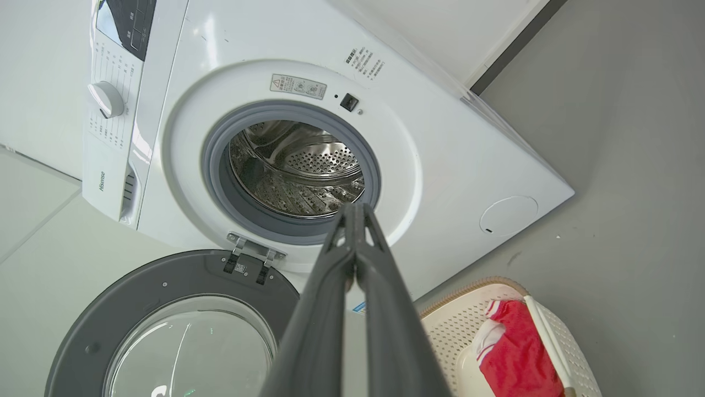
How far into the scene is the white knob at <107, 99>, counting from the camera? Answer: Estimated at 0.402 meters.
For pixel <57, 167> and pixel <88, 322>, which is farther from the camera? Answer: Pixel <57, 167> is more distant.
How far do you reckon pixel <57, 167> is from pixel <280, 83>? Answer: roughly 1.681 meters
